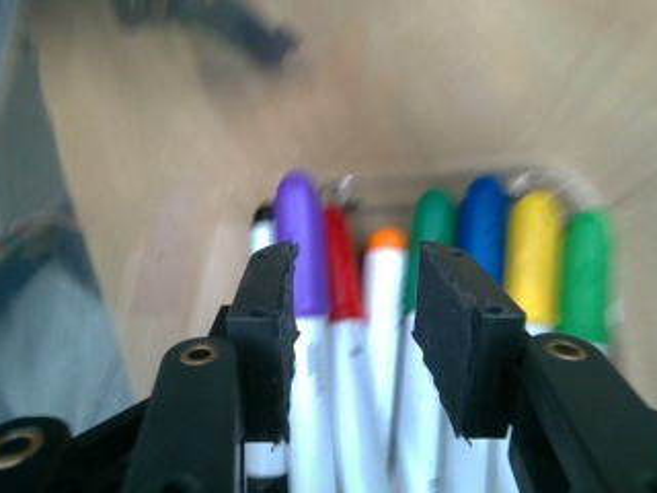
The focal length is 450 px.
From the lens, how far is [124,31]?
0.759 feet

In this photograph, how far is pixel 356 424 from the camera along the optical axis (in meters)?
0.143

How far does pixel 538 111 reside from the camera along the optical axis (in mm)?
186

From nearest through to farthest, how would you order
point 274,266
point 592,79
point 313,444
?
1. point 274,266
2. point 313,444
3. point 592,79

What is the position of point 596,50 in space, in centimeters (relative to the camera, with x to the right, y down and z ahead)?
(11.2, -8.2, 18.8)

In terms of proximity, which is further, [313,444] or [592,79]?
[592,79]

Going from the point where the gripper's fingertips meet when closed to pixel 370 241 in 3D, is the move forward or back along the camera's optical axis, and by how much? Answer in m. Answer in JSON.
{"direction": "forward", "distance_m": 0.056}

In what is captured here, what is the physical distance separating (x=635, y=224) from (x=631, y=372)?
0.055 metres

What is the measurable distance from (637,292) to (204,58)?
21.4 centimetres

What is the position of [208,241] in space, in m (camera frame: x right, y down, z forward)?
(-0.053, -0.002, 0.195)

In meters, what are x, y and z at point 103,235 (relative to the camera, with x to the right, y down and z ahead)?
(-0.104, -0.005, 0.204)

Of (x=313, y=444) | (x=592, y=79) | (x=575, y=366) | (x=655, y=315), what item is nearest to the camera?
(x=575, y=366)

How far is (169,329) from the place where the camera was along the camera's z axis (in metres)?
0.188

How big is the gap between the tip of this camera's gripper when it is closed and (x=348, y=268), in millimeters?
46

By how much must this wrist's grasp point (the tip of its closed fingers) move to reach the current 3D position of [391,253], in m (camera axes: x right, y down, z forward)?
(0.016, -0.004, 0.049)

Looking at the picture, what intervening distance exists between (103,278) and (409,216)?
5.43 inches

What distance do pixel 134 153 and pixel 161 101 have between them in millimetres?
29

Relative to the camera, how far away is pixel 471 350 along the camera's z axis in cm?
7.3

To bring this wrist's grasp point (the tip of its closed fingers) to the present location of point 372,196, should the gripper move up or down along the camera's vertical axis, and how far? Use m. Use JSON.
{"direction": "up", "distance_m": 0.028}

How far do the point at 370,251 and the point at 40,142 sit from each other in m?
0.181

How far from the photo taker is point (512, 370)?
0.241ft

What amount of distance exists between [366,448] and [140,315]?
112 mm

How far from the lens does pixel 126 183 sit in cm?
20.9

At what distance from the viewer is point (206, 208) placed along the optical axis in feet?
0.654

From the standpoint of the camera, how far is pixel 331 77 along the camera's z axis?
0.206 m

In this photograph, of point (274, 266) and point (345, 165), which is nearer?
point (274, 266)

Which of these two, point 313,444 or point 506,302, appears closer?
point 506,302
